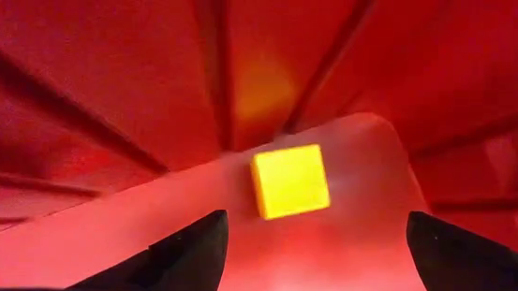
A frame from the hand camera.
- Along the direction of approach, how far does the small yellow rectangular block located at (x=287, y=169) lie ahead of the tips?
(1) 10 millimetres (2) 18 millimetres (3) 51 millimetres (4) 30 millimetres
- 4
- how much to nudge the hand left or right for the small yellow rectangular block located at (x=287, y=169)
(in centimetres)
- left: 1.2 centimetres
